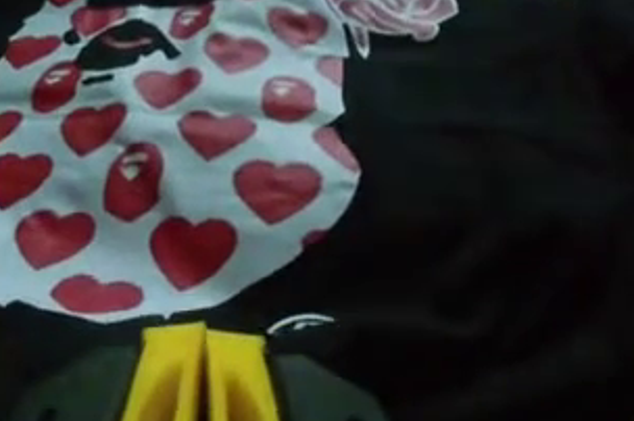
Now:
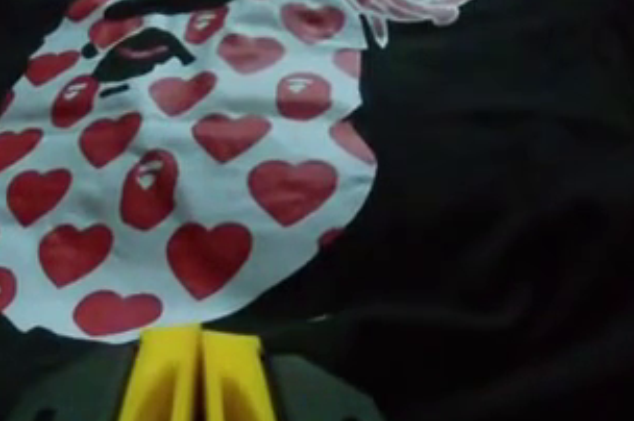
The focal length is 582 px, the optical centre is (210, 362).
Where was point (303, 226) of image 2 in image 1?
[287, 225]
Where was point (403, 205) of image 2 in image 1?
[383, 212]
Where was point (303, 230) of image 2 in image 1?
[287, 230]
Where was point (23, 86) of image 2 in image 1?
[3, 68]
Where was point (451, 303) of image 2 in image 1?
[426, 308]
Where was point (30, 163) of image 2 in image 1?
[9, 146]
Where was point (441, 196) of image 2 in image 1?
[419, 207]
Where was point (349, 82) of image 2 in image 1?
[332, 89]
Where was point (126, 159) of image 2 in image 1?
[109, 149]
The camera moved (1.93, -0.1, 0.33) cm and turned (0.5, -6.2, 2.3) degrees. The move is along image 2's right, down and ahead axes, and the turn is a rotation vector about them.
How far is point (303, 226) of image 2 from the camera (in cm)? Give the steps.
In image 1: (287, 225)
Lens distortion: small
Without the rotation = (287, 225) rotated by (-0.5, 6.2, -2.3) degrees = (346, 223)
Shift in x = 346 − 303 = 43 px
Pixels from centre = 346 − 210 = 136 px
Depth = (focal length × move right − pixels from centre × move ahead) ÷ shift = (582 × 1.93 − 136 × 0.33) ÷ 43 = (1123.26 − 44.88) ÷ 43 = 1078.38 ÷ 43 = 25.1 cm
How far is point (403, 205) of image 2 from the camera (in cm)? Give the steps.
In image 1: (383, 212)
Lens distortion: too large to triangulate
Depth ≈ 24.5 cm
